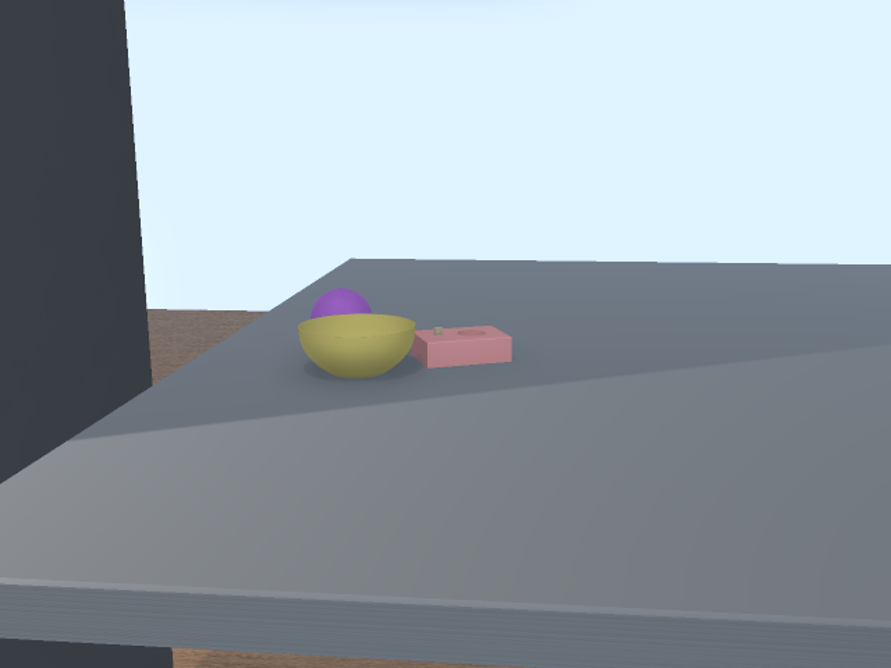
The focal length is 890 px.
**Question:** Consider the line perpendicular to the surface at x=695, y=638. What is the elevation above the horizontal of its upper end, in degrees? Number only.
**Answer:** 0

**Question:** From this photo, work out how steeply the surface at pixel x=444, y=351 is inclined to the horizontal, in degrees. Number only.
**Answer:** 90

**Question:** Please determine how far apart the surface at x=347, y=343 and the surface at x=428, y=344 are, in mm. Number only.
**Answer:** 84

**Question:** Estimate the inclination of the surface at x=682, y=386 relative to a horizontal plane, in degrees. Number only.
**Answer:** 0

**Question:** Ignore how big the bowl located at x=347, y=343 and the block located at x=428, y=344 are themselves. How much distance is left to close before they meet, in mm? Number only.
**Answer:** 11

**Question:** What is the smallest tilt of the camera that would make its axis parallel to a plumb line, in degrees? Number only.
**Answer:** 78

